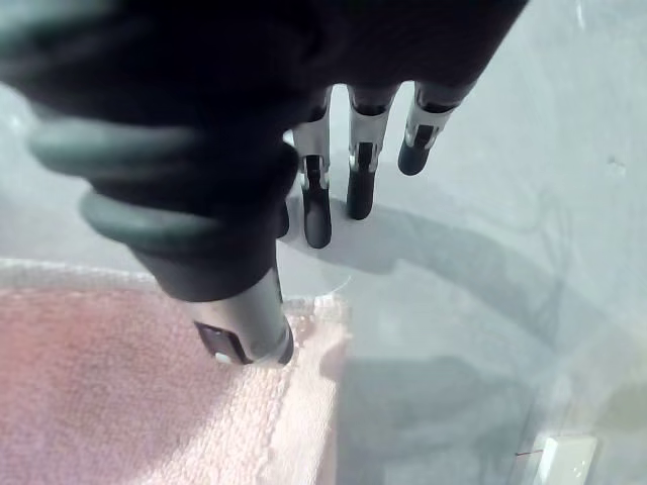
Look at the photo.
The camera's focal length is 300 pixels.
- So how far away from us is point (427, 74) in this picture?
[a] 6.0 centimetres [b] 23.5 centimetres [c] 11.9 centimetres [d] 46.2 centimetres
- a
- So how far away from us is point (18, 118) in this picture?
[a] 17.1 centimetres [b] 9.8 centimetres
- b
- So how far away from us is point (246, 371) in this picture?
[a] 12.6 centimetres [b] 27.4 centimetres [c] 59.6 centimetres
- a
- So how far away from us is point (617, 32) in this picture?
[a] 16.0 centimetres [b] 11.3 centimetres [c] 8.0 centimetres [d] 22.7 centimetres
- d
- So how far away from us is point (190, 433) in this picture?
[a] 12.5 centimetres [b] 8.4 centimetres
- a
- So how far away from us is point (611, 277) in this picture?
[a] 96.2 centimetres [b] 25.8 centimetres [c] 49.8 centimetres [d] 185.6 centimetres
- b
